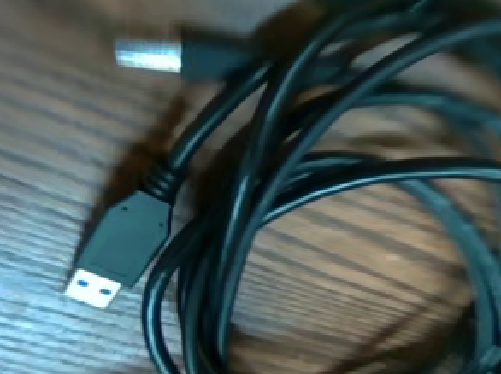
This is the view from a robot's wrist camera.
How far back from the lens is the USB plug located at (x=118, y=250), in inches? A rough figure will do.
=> ~5 in
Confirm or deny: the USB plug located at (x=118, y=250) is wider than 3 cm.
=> No
